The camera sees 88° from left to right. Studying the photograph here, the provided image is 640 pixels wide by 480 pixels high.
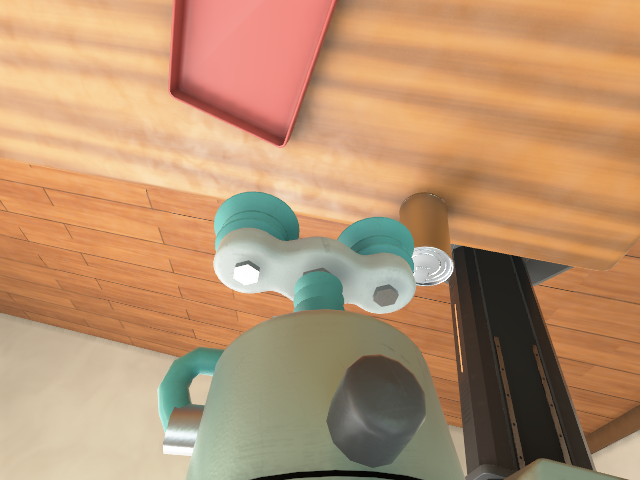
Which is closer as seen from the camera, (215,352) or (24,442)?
(215,352)

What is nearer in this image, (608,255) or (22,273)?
(608,255)

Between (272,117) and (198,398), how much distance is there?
8.806 ft

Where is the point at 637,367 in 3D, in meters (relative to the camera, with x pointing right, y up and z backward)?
(1.595, -0.641, -1.675)

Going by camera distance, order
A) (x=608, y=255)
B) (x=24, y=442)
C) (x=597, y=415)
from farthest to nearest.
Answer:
(x=24, y=442), (x=597, y=415), (x=608, y=255)

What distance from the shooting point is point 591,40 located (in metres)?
0.277

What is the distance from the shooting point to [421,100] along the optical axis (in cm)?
33.6

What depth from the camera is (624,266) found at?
1319 millimetres

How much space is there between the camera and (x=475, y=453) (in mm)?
667

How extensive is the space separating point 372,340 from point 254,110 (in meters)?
0.364

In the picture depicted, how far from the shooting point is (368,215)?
441 mm

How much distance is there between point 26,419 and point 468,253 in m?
3.104

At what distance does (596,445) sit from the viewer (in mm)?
2099

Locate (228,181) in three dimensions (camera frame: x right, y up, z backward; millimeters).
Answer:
(-125, 80, -454)

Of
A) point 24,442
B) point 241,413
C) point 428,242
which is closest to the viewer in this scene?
point 241,413

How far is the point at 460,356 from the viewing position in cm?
84.9

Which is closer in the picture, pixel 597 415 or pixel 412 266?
pixel 412 266

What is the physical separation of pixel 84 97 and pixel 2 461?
296.2 centimetres

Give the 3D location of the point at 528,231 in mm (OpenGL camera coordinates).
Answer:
(254, 10, -406)

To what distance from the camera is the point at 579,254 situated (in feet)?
1.348

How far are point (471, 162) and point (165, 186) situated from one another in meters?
0.409

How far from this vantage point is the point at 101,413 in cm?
241.2

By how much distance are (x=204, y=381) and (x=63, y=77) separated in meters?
2.654
